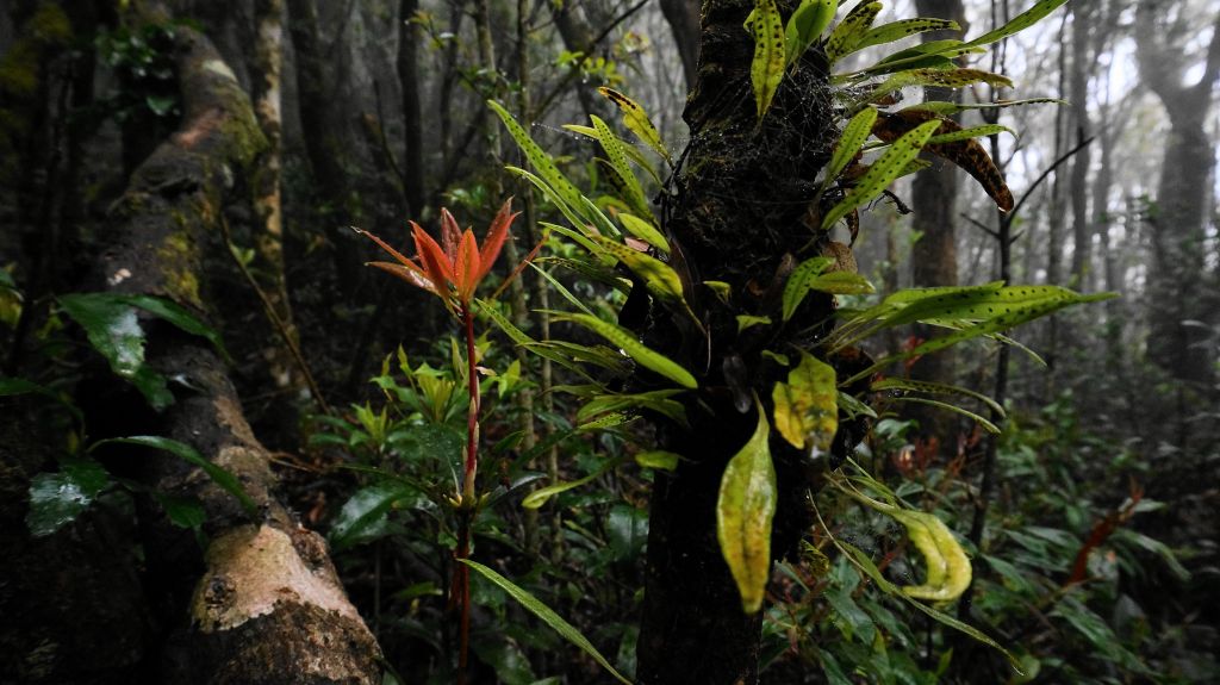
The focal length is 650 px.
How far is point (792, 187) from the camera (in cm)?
56.0
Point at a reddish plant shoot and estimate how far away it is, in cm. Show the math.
Position in the image: (459, 297)
Edges: (448, 212), (462, 680)
Size in the image = sqrt((462 - 448)^2 + (680 - 212)^2) = 468 px
Real size: about 44.1 cm
Depth = focal length * real size / size in the image = 650 * 44.1 / 468 = 61.2 cm
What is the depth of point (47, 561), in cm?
63.5
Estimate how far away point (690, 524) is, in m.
0.545
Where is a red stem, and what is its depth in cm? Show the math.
Position in the image: (466, 481)
Edges: (462, 683), (466, 306)
Size in the image = sqrt((466 - 462)^2 + (683 - 306)^2) = 377 px
Real size: about 37.5 cm
Depth = focal length * real size / size in the image = 650 * 37.5 / 377 = 64.7 cm
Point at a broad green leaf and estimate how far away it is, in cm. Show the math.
Position in the image: (748, 515)
Edges: (746, 612), (755, 398)
Size in the image = sqrt((755 - 746)^2 + (612 - 398)^2) = 214 px
Real size: about 13.7 cm
Depth = focal length * real size / size in the image = 650 * 13.7 / 214 = 41.6 cm
